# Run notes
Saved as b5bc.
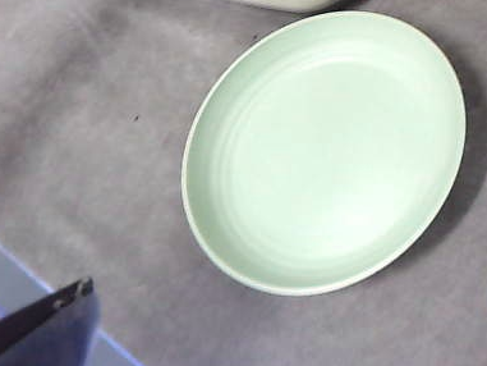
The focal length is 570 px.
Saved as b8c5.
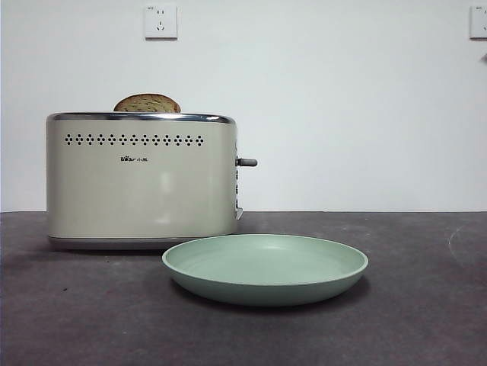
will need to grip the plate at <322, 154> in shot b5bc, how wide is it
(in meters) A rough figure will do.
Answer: Around 0.20 metres.
